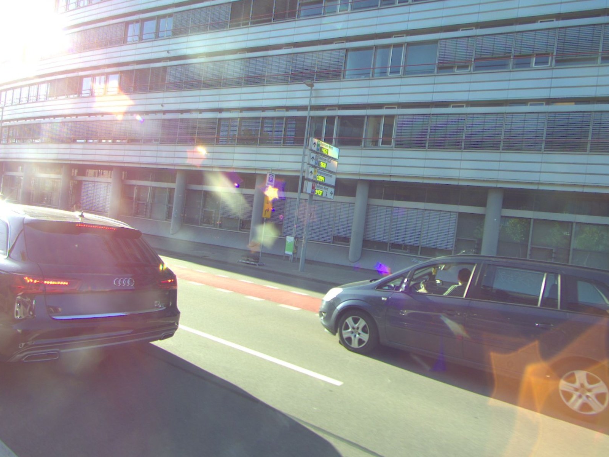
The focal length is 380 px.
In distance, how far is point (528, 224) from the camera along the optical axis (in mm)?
16269

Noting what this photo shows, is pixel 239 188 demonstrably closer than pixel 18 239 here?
No

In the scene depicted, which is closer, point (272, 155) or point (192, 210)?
point (272, 155)

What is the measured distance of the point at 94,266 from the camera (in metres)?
3.18

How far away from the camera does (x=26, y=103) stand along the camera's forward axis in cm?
3200

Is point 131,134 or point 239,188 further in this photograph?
point 131,134

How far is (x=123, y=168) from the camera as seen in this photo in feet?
88.0

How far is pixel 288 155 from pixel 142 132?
11.2 meters

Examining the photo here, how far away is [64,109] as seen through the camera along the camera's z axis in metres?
28.7

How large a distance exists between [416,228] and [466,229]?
2204mm

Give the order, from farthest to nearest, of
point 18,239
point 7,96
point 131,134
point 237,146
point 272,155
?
point 7,96 > point 131,134 > point 237,146 > point 272,155 > point 18,239

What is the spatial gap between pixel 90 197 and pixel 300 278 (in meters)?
21.9

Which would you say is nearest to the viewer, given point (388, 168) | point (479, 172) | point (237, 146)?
point (479, 172)

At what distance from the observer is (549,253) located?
15.8 metres

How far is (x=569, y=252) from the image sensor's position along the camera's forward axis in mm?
15393

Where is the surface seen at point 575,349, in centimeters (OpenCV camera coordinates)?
(294, 126, 400)

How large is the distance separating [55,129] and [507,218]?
104 feet

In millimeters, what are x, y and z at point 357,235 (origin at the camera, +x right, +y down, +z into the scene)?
(2638, 355, 18458)

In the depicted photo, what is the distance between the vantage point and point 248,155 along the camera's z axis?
20936 millimetres

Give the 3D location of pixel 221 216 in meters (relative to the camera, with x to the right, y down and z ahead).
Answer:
(-5.02, -0.66, 22.90)

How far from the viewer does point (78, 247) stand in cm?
327

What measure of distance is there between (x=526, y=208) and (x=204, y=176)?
58.7 feet

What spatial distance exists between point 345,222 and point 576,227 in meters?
10.0
